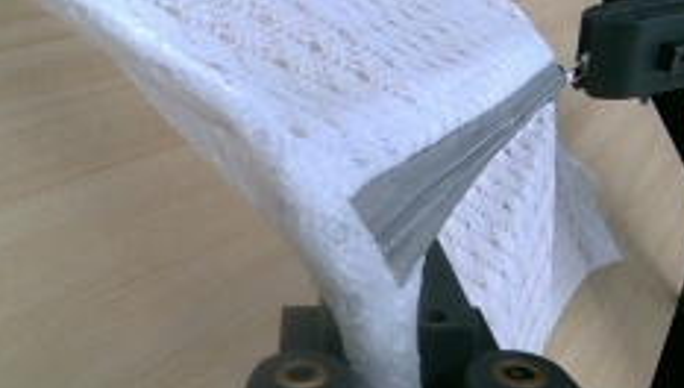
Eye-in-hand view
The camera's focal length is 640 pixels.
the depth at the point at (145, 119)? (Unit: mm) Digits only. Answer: 154
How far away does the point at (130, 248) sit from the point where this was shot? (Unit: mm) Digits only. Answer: 139
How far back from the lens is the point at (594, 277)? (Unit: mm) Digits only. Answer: 321
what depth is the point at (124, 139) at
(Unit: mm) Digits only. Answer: 148
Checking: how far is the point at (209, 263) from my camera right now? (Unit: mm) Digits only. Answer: 153
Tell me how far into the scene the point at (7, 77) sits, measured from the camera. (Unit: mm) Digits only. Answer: 131
